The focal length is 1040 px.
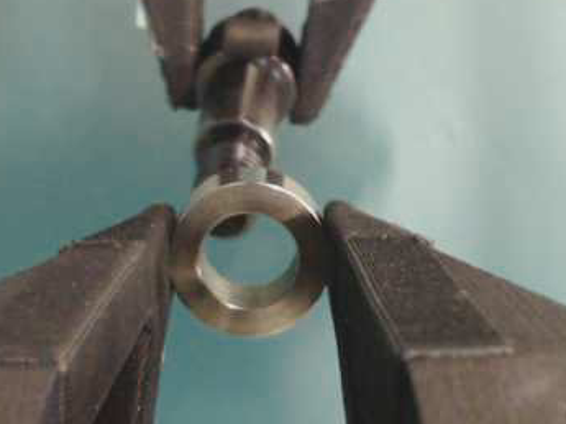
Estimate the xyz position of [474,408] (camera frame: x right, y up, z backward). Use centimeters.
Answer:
(1.4, -1.4, -7.8)

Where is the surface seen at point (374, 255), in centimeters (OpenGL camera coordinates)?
(1.1, -0.5, -12.3)

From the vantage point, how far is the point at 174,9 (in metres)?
0.152

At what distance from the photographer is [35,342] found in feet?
0.292

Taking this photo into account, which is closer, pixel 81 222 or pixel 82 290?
pixel 82 290

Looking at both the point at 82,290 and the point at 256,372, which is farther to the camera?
the point at 256,372

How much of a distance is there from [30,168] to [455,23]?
11.3 cm

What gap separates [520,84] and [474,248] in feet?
0.159

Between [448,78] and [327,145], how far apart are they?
3.9 cm

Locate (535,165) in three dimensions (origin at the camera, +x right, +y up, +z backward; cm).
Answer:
(6.2, 1.1, -25.7)

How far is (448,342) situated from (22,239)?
0.532 feet

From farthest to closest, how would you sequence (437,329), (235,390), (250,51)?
(235,390) > (250,51) > (437,329)

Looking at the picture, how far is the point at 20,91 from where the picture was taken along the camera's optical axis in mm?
244

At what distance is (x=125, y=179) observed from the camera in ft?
0.794

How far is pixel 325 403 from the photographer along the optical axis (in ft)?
0.761

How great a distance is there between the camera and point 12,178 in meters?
0.238

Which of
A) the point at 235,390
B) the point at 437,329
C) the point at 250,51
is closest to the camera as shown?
the point at 437,329

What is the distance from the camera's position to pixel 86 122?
0.802 ft

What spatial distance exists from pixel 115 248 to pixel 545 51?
0.175 m

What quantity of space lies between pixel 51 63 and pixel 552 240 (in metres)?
0.126

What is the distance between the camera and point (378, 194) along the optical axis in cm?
24.5

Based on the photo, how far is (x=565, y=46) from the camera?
0.270 m

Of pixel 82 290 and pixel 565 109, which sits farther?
pixel 565 109
